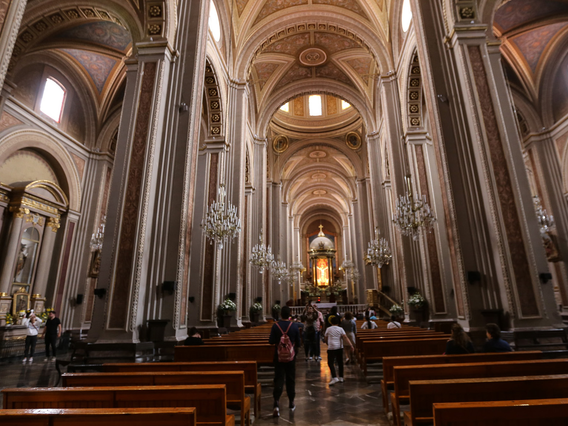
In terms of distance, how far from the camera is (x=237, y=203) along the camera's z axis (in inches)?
550

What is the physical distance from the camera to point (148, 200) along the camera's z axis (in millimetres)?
7040

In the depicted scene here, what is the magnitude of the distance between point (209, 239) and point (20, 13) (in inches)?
322

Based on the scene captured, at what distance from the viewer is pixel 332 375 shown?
5.91 m

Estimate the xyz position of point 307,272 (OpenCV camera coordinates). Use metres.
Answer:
(2.74, 6.78, 41.07)

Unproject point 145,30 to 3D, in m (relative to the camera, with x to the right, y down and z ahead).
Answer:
(-3.10, -4.13, 8.38)

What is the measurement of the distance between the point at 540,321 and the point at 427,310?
204 inches

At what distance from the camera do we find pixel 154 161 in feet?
24.1

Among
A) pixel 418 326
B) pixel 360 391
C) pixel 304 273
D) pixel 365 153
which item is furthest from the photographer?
pixel 304 273

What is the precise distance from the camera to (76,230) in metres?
15.4

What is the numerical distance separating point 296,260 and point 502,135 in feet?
99.1

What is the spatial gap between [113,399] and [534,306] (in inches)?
249

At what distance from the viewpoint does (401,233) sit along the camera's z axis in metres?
11.1

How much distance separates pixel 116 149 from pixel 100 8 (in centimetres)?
453

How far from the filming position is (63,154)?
1481cm

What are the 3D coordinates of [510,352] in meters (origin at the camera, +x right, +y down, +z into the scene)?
(2.53, 1.56, 3.87)

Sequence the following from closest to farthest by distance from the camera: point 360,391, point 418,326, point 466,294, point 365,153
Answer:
point 360,391, point 466,294, point 418,326, point 365,153

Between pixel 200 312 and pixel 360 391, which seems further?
pixel 200 312

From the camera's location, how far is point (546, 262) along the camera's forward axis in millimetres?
5992

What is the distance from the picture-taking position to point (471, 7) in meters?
7.67

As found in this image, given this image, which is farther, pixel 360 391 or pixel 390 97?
pixel 390 97

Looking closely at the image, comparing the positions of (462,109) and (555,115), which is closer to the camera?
(462,109)

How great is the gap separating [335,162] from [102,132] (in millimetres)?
18247
